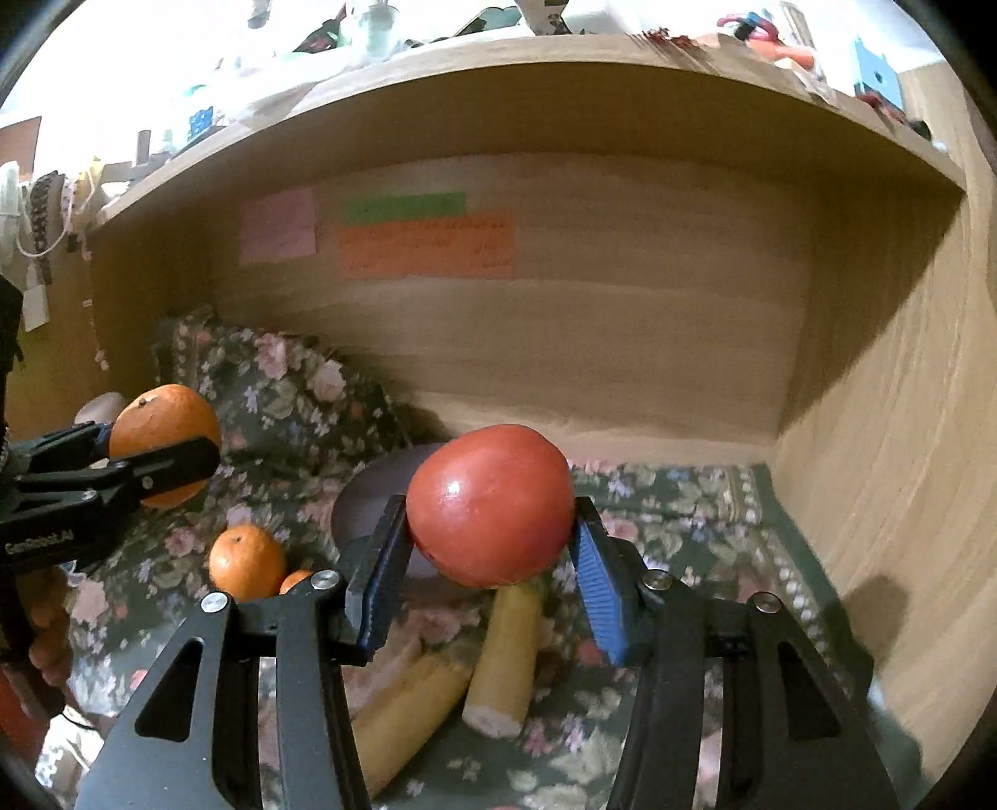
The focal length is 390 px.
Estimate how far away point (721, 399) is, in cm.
35.6
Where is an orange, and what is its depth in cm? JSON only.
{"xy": [247, 566], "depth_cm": 22.7}
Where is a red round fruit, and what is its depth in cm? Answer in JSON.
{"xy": [490, 505], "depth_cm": 9.2}
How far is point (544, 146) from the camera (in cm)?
27.8
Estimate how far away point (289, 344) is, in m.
0.36
